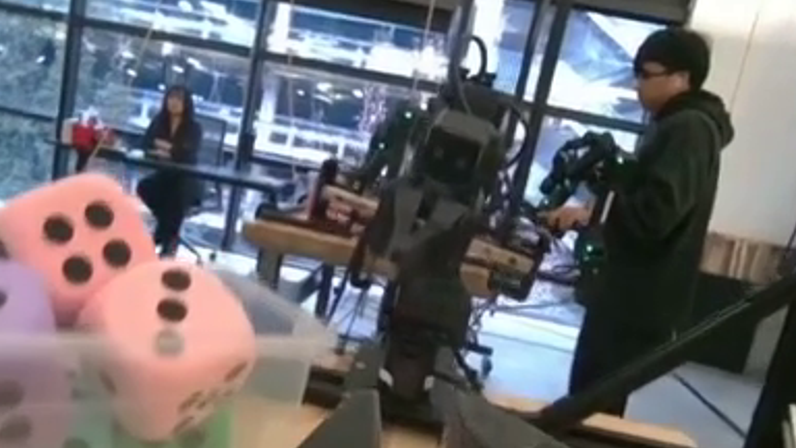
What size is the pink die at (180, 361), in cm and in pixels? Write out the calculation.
Physical size ≈ 9.6 cm
Edges: (135, 271), (207, 415)
Size in the image = √((207 − 135)² + (415 − 271)²) = 161 px
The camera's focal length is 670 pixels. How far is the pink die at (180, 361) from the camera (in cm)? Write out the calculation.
Distance from the camera = focal length × physical size ÷ size in the image = 670 × 9.6 ÷ 161 = 40.0 cm
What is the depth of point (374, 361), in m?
0.765
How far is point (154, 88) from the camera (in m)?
4.583
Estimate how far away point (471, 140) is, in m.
0.496
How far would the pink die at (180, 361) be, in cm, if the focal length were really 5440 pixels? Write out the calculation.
Distance from the camera = focal length × physical size ÷ size in the image = 5440 × 9.6 ÷ 161 = 324.4 cm
